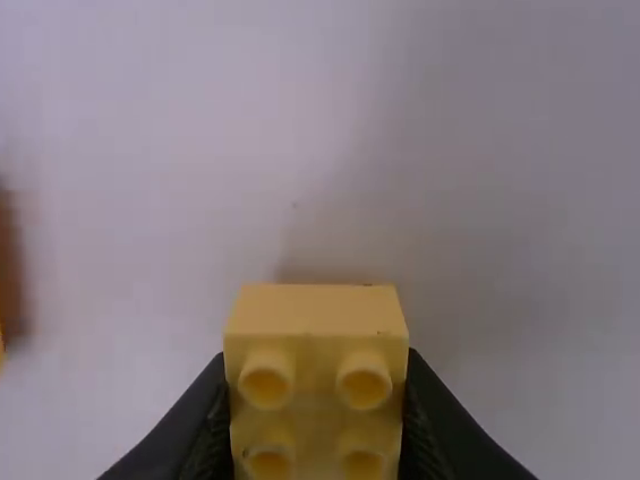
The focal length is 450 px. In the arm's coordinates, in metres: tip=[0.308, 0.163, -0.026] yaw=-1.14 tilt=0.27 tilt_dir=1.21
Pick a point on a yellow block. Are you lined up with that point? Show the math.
Yellow block: at (317, 316)
Where the gripper would land: (318, 376)
Offset right in the picture ≈ 0.002 m
Offset up in the picture ≈ 0.019 m
Picture right, in the arm's axes = (cos(yaw), sin(yaw)) = (cos(-1.14), sin(-1.14)) = (0.418, -0.909)
Picture up, in the arm's axes = (-sin(yaw), cos(yaw)) = (0.909, 0.418)
Move = offset right * picture right + offset up * picture up = 0.002 * (0.418, -0.909) + 0.019 * (0.909, 0.418) = (0.018, 0.006) m
Target = tip + move = (0.308, 0.163) + (0.018, 0.006) = (0.326, 0.169) m
Length of the move = sqrt(0.018^2 + 0.006^2) = 0.019 m
Lined up (within 0.02 m)? 0.019 < 0.02, so yes
